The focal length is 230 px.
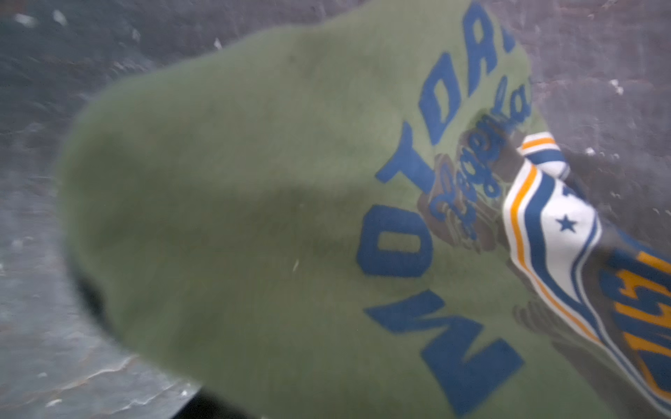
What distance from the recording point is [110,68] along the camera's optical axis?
12.1 cm

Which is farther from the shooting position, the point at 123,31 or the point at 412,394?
the point at 123,31

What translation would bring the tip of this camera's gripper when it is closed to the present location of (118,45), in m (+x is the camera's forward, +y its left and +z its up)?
(0.027, 0.112, 0.126)

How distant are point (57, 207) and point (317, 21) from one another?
0.545ft

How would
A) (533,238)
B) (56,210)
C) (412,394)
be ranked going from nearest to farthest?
1. (412,394)
2. (56,210)
3. (533,238)

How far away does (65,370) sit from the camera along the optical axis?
0.12 metres

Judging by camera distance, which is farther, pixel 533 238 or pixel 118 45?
pixel 533 238

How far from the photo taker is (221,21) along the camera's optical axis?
5.11 inches

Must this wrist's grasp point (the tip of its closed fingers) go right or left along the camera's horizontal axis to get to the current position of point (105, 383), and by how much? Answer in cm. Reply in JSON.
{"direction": "left", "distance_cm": 11.9}

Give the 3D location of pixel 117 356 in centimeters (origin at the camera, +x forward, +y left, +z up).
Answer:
(12.3, 11.4, -7.6)

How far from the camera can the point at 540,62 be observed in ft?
0.55

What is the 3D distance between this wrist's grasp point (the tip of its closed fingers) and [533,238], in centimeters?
14.8

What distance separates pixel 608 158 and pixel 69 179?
350 mm

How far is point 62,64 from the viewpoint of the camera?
11.7 centimetres

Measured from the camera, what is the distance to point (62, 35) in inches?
4.61

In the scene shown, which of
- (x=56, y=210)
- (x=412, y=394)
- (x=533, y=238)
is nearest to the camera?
(x=412, y=394)

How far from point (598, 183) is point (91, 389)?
0.35m

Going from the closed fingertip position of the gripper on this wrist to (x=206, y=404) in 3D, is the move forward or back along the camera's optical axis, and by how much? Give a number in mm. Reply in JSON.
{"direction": "back", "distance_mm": 35}

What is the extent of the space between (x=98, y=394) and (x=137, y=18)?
18.4cm

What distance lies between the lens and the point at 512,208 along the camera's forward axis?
15.9 centimetres

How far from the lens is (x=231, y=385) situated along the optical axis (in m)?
0.07

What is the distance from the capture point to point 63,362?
119 mm

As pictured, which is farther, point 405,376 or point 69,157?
point 69,157

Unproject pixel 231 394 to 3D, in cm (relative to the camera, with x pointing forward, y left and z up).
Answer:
(6.6, 2.9, -5.1)

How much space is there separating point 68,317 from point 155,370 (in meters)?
0.05

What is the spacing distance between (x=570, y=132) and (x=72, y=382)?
340 millimetres

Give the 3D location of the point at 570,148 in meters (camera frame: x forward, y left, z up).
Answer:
(0.173, -0.175, 0.036)
